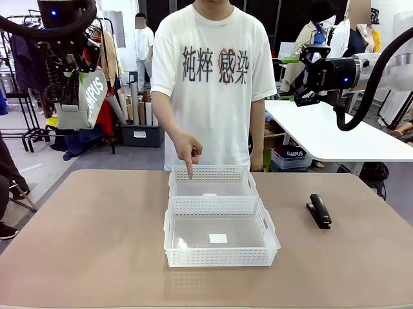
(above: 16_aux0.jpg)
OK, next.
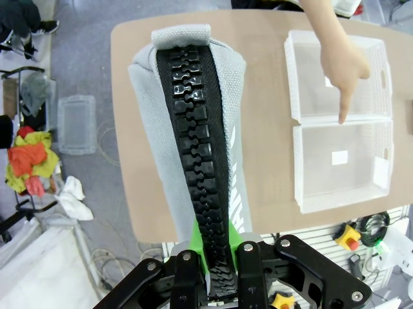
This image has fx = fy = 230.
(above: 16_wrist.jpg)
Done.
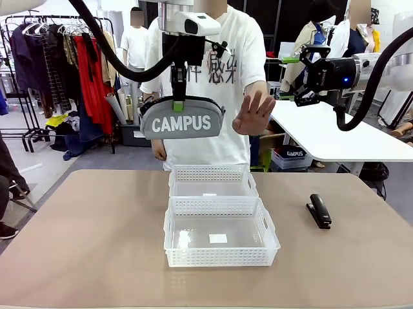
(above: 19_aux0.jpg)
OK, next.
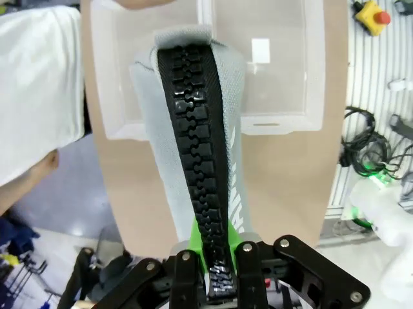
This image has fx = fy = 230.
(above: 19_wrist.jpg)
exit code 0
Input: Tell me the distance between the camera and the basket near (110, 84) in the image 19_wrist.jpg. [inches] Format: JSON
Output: {"estimate_in": 18.1}
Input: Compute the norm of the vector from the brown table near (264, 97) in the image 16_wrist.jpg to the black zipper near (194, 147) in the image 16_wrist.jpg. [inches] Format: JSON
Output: {"estimate_in": 19.8}
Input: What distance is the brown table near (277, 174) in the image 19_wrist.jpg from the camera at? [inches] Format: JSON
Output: {"estimate_in": 21.0}
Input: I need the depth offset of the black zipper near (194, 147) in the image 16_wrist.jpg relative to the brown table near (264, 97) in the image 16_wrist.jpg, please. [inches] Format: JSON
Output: {"estimate_in": -17.9}
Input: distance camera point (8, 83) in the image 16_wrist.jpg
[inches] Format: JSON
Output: {"estimate_in": 43.8}
